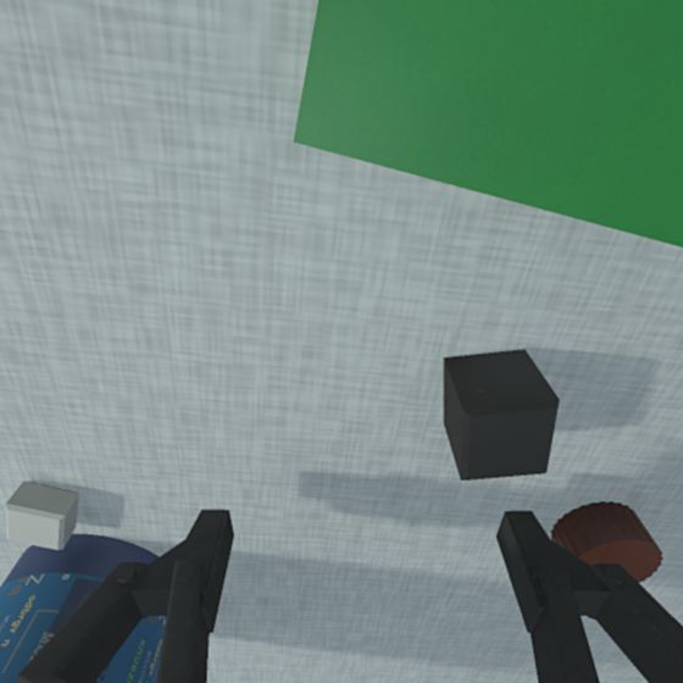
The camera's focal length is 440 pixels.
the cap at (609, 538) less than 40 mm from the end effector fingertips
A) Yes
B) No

B) No

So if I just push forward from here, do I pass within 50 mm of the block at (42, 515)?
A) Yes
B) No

B) No

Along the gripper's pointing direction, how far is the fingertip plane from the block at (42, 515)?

7 mm

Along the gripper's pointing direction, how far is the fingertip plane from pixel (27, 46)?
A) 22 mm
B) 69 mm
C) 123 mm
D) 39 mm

A) 22 mm

